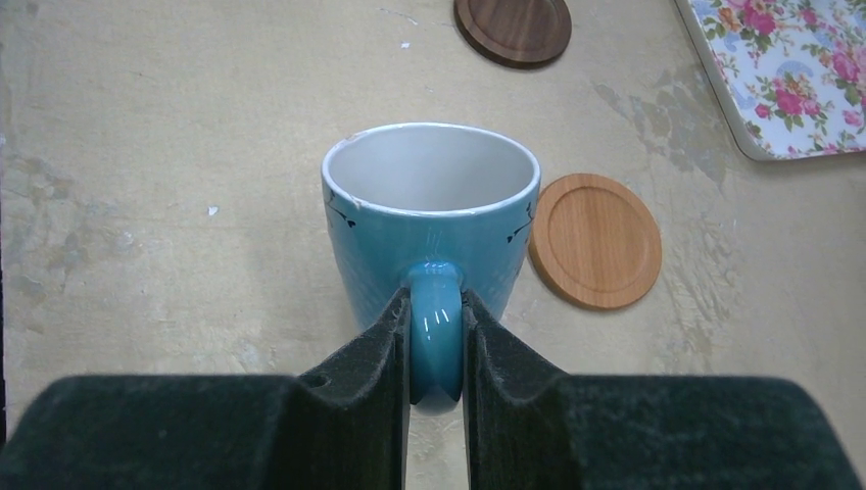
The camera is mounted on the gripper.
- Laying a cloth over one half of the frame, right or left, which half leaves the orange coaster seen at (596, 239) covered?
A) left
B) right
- B
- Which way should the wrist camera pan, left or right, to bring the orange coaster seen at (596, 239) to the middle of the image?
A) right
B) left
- A
